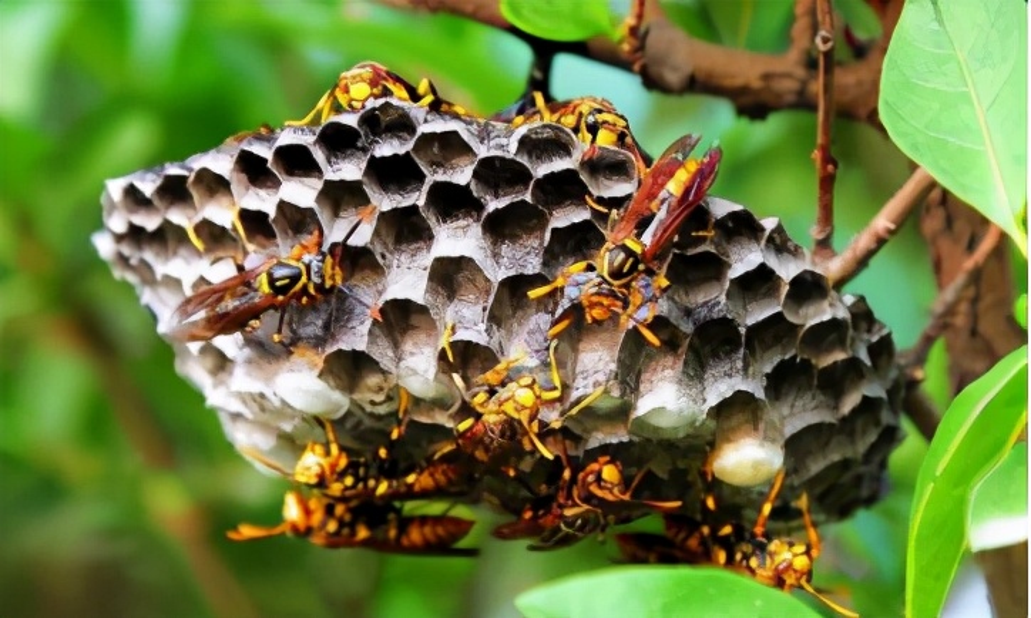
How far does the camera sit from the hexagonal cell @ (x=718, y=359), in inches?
4.7 inches.
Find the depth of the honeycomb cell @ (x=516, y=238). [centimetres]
12.0 centimetres.
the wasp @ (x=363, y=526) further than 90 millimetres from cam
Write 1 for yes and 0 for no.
1
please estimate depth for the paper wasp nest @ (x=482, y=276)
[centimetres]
12.0 centimetres.
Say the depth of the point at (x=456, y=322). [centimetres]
12.1 centimetres.
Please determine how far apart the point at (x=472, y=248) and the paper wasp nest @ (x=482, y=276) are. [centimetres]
0.3 centimetres.
